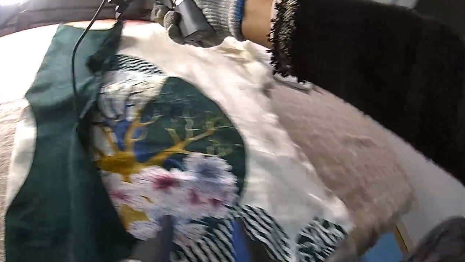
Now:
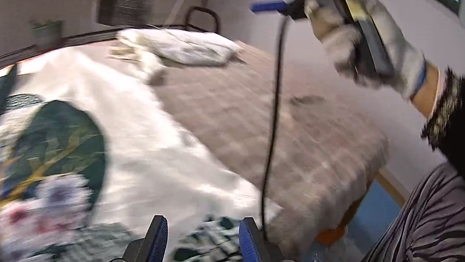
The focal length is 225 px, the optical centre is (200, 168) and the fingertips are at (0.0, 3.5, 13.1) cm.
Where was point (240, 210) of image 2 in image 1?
[336, 218]
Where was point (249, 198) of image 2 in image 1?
[341, 211]
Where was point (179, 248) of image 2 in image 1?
[301, 234]
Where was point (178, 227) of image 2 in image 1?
[299, 220]
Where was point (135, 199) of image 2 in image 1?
[273, 193]
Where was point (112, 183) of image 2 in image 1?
[253, 174]
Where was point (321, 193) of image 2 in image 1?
[373, 221]
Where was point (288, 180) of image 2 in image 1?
[355, 205]
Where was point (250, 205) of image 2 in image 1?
[342, 216]
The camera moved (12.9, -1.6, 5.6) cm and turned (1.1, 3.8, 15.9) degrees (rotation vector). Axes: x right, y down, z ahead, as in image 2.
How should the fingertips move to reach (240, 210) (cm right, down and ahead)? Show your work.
In image 1: (336, 218)
Lens distortion: too large to triangulate
Depth by eye ≈ 19.4 cm
Right of the camera = (x - centre x) × depth / focal length = (240 - 200) × 19.4 / 225 = 3.4 cm
Down from the camera = (y - centre y) × depth / focal length = (210 - 168) × 19.4 / 225 = 3.6 cm
From the fingertips = (right, down, depth) - fingertips = (3.4, 3.6, 19.4) - (0.0, 3.5, 13.1) = (3.4, 0.1, 6.3) cm
Would the fingertips close on that exact spot? no
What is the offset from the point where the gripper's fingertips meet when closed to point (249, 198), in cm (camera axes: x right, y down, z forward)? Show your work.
In image 1: (341, 211)
Lens distortion: too large to triangulate
Depth by eye ≈ 20.0 cm
Right of the camera = (x - centre x) × depth / focal length = (249 - 200) × 20.0 / 225 = 4.4 cm
Down from the camera = (y - centre y) × depth / focal length = (198 - 168) × 20.0 / 225 = 2.7 cm
From the fingertips = (right, down, depth) - fingertips = (4.4, 2.7, 20.0) - (0.0, 3.5, 13.1) = (4.4, -0.8, 6.9) cm
Would the fingertips close on that exact spot? no
